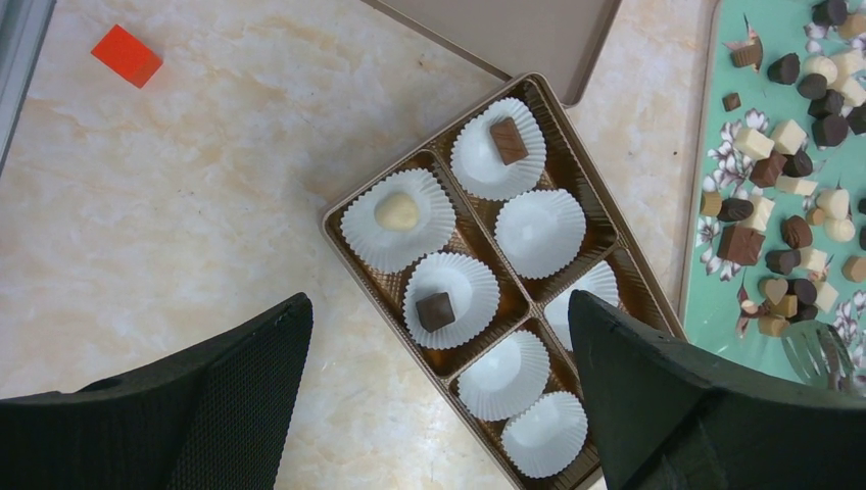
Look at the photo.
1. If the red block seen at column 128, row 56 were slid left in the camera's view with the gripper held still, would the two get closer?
no
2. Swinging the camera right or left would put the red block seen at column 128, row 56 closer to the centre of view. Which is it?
left
